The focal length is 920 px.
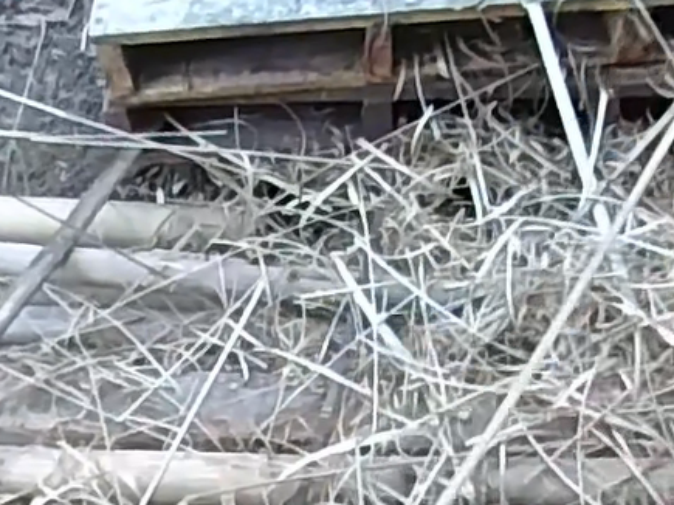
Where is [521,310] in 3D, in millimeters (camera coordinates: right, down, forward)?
(182, 57, 907)

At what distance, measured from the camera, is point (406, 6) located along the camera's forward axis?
1.03 m

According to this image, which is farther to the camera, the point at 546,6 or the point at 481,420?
the point at 546,6

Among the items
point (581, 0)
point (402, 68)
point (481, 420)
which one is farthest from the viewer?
point (402, 68)

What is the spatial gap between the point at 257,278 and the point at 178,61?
13.33 inches

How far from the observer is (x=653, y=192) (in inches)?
44.72

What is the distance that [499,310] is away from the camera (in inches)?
35.90

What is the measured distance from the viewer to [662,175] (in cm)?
113.3

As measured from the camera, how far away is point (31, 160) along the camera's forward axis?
138.2 centimetres

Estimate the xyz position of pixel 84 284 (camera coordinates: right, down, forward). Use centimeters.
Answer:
(-27.6, 3.5, 100.8)

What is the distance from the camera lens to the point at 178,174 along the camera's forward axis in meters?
1.34

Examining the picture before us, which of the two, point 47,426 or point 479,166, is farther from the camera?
point 479,166

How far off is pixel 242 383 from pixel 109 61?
415 millimetres

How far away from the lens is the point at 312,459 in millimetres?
790

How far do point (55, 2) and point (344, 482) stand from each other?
110.8 centimetres

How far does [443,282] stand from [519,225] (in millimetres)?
102

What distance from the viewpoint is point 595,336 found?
859mm

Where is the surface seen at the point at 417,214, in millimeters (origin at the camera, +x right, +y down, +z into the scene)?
(89, -42, 1019)

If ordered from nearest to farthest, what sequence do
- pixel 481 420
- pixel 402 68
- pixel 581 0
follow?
pixel 481 420 < pixel 581 0 < pixel 402 68

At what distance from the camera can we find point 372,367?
87.5 cm

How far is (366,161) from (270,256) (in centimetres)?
18.0

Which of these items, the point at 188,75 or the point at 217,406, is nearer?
the point at 217,406

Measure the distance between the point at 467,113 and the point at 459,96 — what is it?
0.101 ft
